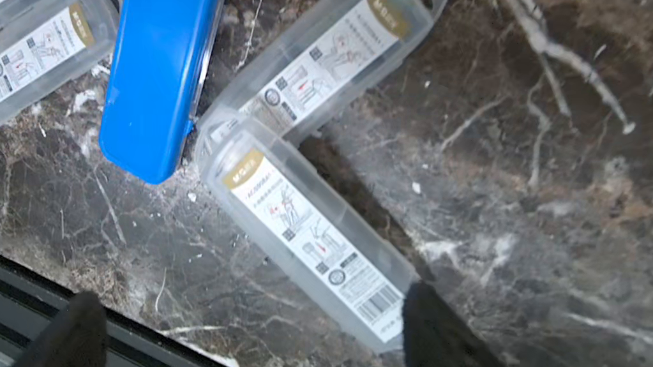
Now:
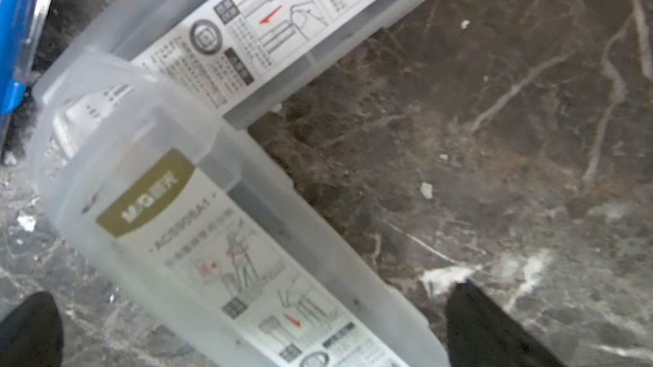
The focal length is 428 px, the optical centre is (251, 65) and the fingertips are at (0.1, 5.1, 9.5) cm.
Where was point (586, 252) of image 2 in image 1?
[542, 238]
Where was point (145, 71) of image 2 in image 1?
[244, 113]
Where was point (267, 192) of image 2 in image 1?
[301, 172]
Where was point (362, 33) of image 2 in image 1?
[353, 92]
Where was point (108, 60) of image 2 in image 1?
[227, 109]
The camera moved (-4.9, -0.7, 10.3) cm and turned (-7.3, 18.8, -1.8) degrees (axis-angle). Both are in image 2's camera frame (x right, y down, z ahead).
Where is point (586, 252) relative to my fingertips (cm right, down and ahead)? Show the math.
Same point in image 1: (542, 238)
Lens distortion: small
Corrected for the turn = (542, 238) rotated by (7.3, -18.8, 1.8) degrees = (359, 163)
Disparity in x = 359 - 586 = -227 px
Pixels from centre = 359 - 251 = 108 px
Depth = (focal length · move right - pixels from centre · move ahead) / disparity = (428 · (-4.9) - 108 · 10.3) / (-227) = (-2097.2 - 1112.4) / (-227) = -3209.6 / (-227) = 14.1 cm
Right of the camera ≈ 11.0 cm
Down from the camera ≈ 5.7 cm
Offset = (right, down, depth) - fingertips = (11.0, 5.7, 14.1) - (0.1, 5.1, 9.5) = (10.9, 0.6, 4.6) cm
If I closed now, would that point be between the fingertips? no
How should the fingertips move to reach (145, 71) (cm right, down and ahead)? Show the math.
Same point in image 1: (244, 113)
Lens distortion: small
Corrected for the turn = (244, 113) rotated by (7.3, -18.8, 1.8) degrees = (97, 56)
Disparity in x = 97 - 145 = -48 px
Pixels from centre = 97 - 251 = -154 px
Depth = (focal length · move right - pixels from centre · move ahead) / disparity = (428 · (-4.9) - (-154) · 10.3) / (-48) = (-2097.2 - (-1586.2)) / (-48) = -511 / (-48) = 10.6 cm
Right of the camera = (x - centre x) · depth / focal length = (145 - 251) · 10.6 / 428 = -2.6 cm
Down from the camera = (y - centre y) · depth / focal length = (71 - 65) · 10.6 / 428 = 0.1 cm
Offset = (right, down, depth) - fingertips = (-2.6, 0.1, 10.6) - (0.1, 5.1, 9.5) = (-2.7, -5.0, 1.1) cm
If I closed now, would that point be between the fingertips? no
